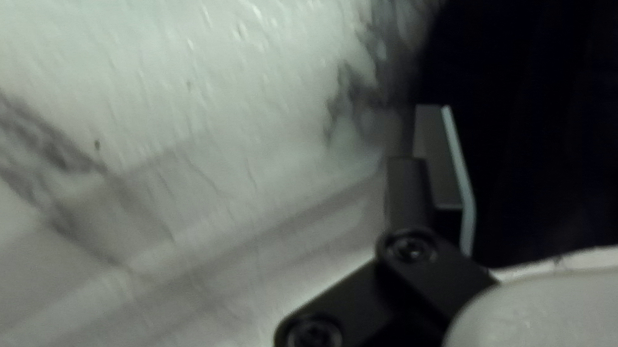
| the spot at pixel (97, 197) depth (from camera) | 20.8 cm. |
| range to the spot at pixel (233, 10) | 18.9 cm. |
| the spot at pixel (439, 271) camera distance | 10.1 cm. |
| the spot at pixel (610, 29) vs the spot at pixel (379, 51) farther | The spot at pixel (379, 51). |
